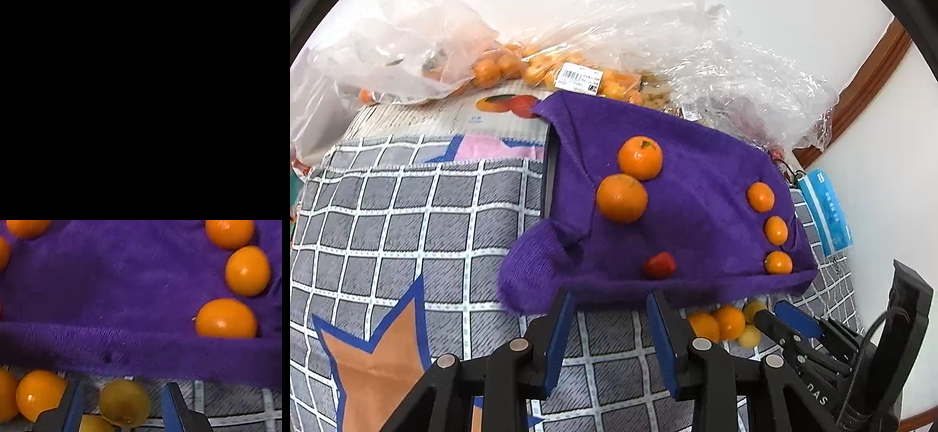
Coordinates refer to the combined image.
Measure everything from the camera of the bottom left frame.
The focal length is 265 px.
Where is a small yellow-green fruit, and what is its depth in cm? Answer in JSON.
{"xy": [125, 401], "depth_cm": 13.0}
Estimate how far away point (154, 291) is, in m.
0.184
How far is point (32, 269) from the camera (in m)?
0.211
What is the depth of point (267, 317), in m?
0.160
